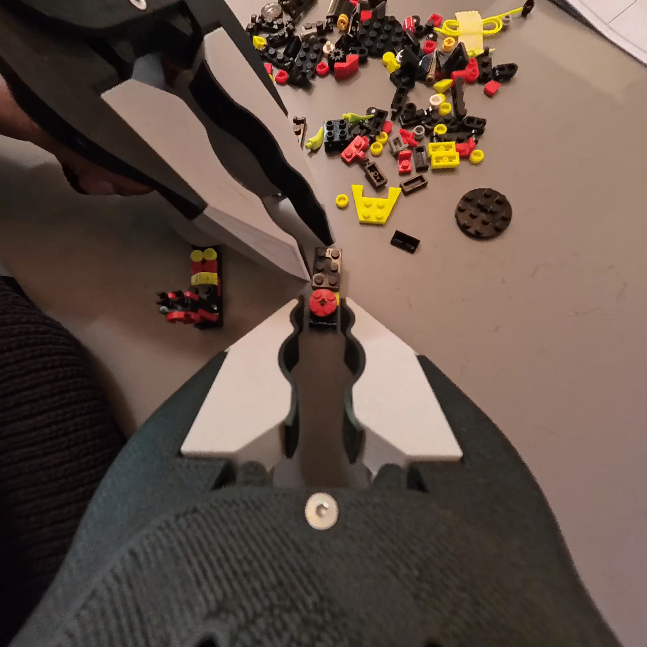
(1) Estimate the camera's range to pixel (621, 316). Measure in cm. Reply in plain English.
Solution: Pixel (621, 316) lies at roughly 15.1cm from the camera.
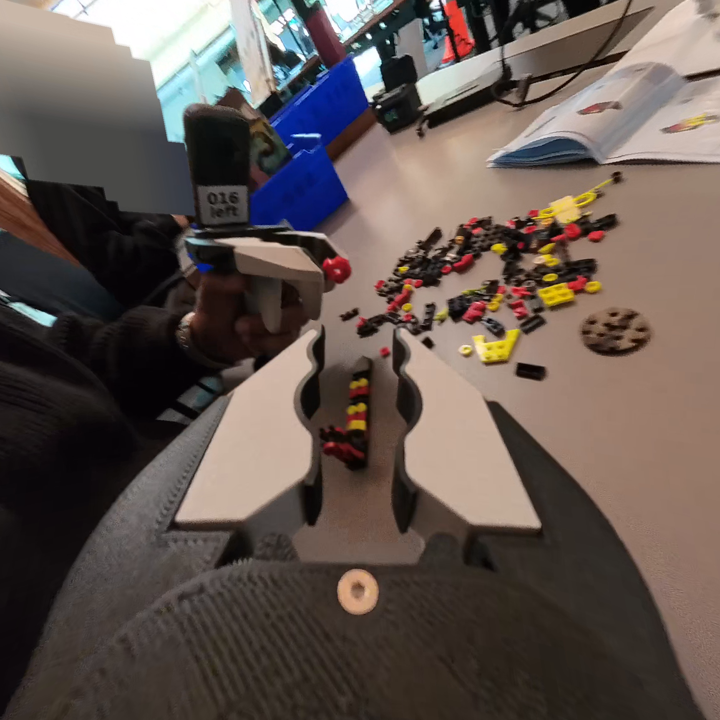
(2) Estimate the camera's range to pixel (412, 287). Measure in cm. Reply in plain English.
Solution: Pixel (412, 287) lies at roughly 33.2cm from the camera.
